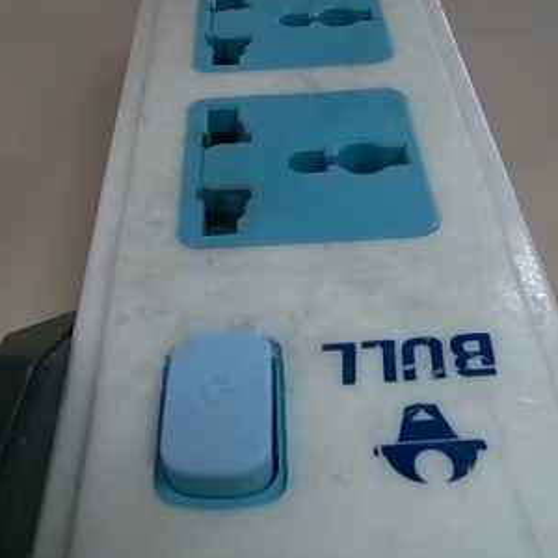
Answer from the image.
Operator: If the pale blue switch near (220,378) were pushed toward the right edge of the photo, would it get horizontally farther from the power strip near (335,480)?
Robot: no
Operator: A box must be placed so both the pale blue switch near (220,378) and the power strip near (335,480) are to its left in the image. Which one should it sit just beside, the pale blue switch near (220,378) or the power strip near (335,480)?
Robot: the power strip
